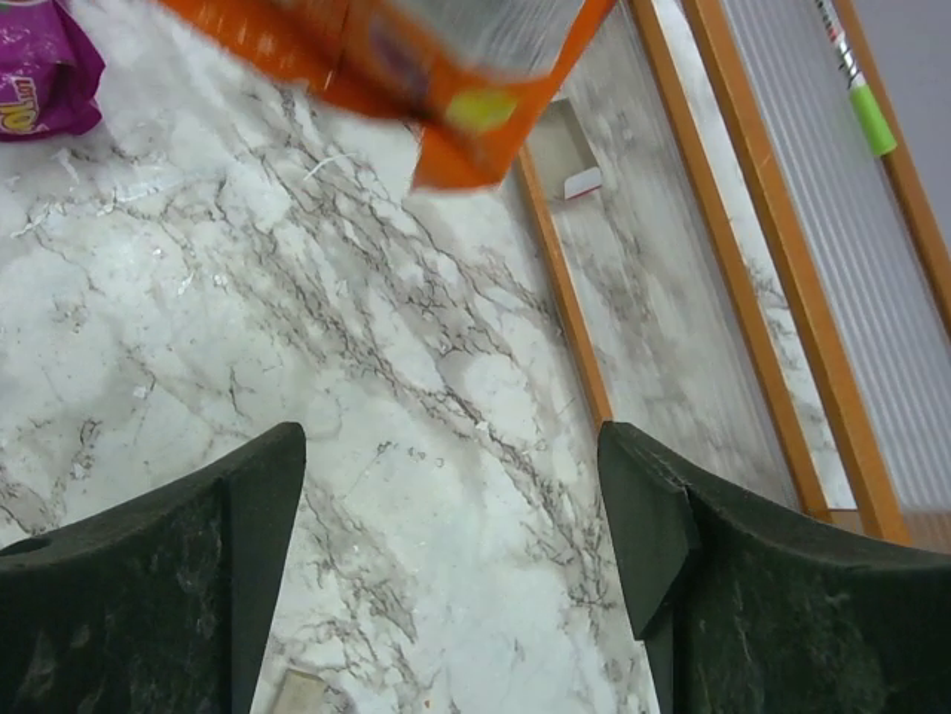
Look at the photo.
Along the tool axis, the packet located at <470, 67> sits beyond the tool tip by 4.6 centimetres.
